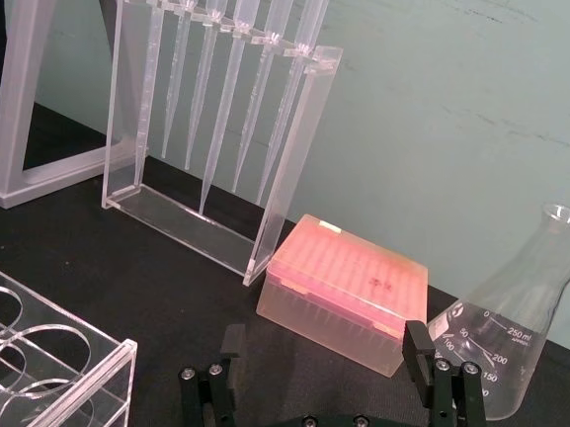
Prompt: Checking: how far is the flask located at x=519, y=313 from the spot at pixel x=381, y=144 (centimetres)? Tell me briefly.
Response: That's roughly 45 centimetres.

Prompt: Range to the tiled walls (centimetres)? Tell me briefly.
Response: I don't see any tiled walls in this image.

